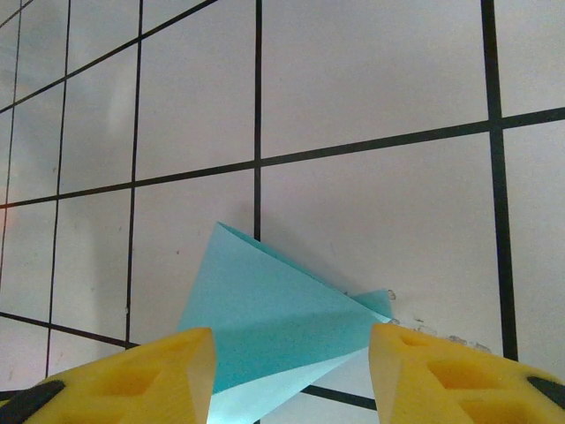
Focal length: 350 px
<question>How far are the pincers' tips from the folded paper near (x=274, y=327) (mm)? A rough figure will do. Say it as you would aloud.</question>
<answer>sixty millimetres</answer>
